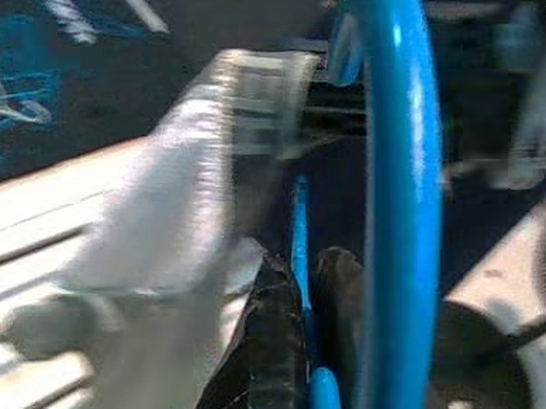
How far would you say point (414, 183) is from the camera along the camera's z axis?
0.170 ft

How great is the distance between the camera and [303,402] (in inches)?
2.51

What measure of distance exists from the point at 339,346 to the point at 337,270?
1.5 centimetres

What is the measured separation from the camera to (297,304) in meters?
0.081

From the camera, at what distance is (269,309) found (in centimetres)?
7.8

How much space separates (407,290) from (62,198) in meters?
1.050

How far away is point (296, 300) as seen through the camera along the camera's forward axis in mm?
82

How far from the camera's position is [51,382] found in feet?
2.775

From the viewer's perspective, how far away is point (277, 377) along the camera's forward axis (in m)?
0.066

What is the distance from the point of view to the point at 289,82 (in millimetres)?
230

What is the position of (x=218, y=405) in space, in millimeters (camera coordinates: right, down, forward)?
(-7, 24, 68)

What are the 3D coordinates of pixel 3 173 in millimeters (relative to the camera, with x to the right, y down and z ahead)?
(-476, -54, 984)

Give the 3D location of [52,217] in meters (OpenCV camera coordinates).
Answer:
(-0.392, 0.023, 0.994)

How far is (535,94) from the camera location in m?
0.203

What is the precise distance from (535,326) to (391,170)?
127.3 cm
